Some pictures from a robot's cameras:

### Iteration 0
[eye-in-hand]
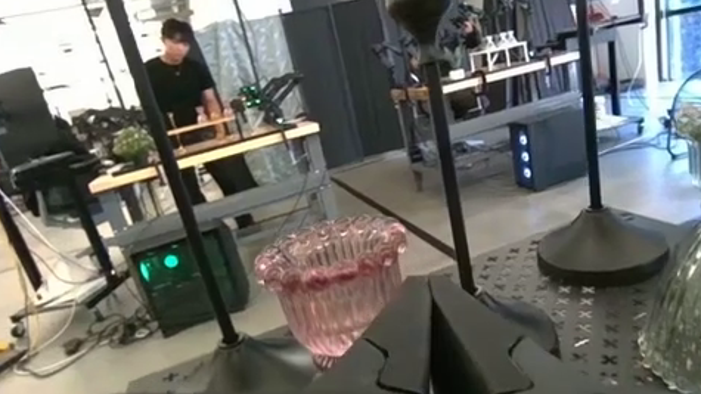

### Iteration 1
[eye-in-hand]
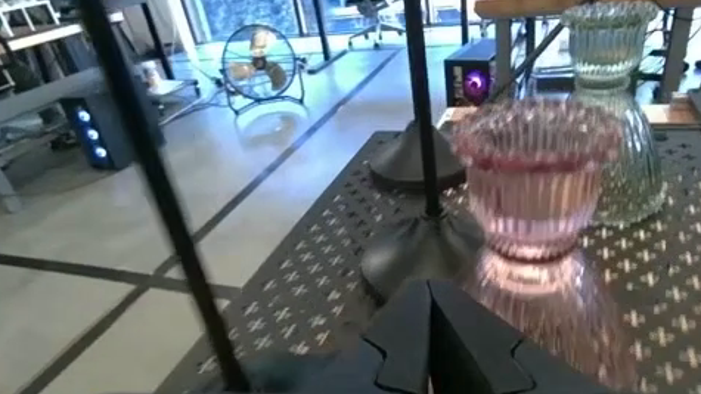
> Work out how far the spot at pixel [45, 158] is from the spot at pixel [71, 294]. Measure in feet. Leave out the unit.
6.4
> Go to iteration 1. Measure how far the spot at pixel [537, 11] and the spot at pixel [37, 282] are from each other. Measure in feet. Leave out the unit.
7.6
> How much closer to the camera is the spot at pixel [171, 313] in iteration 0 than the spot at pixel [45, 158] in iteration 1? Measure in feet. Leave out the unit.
3.1
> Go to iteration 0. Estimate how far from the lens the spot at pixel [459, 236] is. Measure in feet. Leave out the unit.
0.7
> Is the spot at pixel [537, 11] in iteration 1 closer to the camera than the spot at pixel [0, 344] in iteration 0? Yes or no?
Yes
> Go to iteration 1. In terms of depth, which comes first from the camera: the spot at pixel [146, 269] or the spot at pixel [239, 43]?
spot at pixel [146, 269]
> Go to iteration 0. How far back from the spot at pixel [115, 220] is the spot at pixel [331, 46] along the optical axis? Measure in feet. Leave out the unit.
4.7
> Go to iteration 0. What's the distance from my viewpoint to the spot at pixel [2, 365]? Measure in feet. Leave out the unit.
8.8
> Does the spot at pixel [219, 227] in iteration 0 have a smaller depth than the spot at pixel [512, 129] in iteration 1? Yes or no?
No
